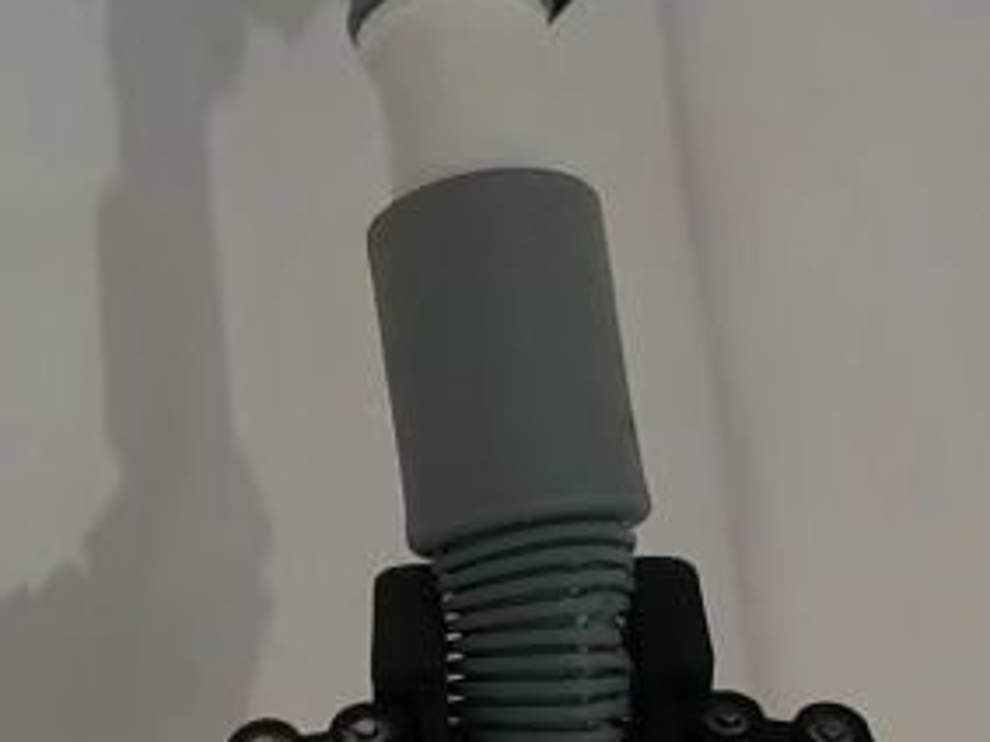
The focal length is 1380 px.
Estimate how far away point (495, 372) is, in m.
0.163
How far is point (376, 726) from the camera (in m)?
0.157
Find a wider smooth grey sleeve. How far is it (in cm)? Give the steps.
Pixel: (495, 292)
Edge pixels: (477, 177), (529, 519)
Size in the image = √((529 - 477)² + (519 - 177)²) = 346 px
Actual size ≈ 4.2 cm
Depth = focal length × actual size / size in the image = 1380 × 4.2 / 346 = 16.8 cm
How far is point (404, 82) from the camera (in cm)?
17.3
